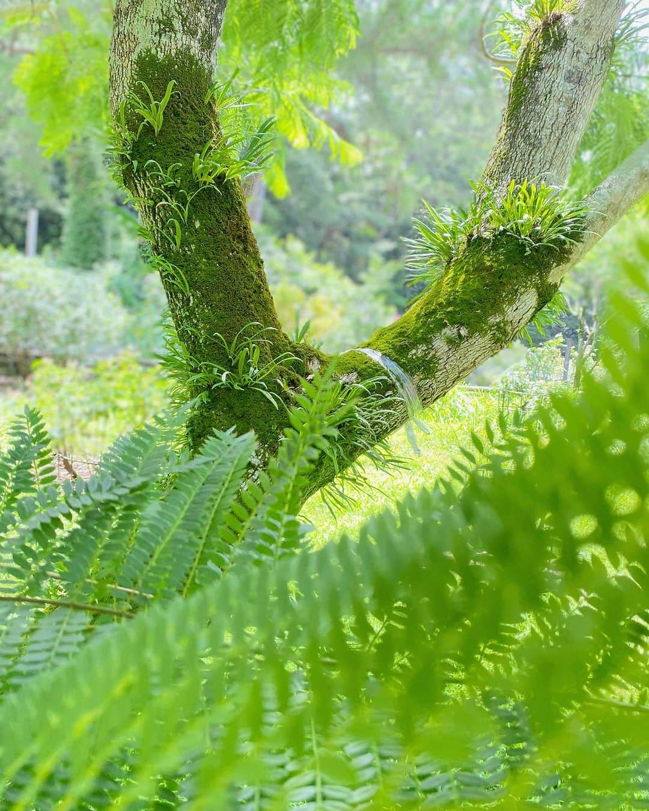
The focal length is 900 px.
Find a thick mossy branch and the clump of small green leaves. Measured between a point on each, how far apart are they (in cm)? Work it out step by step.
Thick mossy branch: pixel (199, 241), depth ≈ 159.2 cm
Clump of small green leaves: pixel (494, 219), depth ≈ 166.8 cm
Difference in the image plane ≈ 54.0 cm
Depth difference = 166.8 - 159.2 = 7.6 cm
Total distance = √(difference in the image plane² + depth difference²) = √(54.0² + 7.6²) = 54.5 cm
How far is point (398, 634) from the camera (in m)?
0.88
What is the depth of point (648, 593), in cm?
85.6
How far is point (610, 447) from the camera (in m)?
0.86
